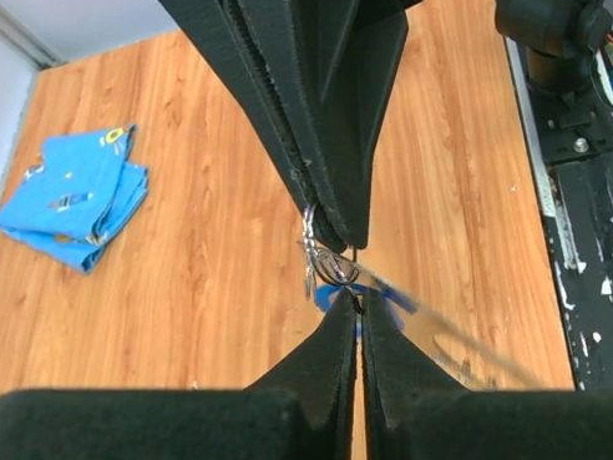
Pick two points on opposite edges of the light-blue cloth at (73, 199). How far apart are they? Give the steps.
Actual size ≈ 18.9 cm
Opposite edges: (40, 250), (123, 127)
Size in pixels = √((123 − 40)² + (250 − 127)²) = 148 px
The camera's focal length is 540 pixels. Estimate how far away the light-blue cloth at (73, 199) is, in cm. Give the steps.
Depth = focal length × actual size / size in pixels = 540 × 18.9 / 148 = 69.0 cm
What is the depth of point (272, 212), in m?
0.597
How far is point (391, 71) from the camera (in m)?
0.160
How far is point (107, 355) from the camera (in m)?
0.583
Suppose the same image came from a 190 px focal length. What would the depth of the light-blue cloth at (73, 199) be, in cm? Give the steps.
Depth = focal length × actual size / size in pixels = 190 × 18.9 / 148 = 24.3 cm
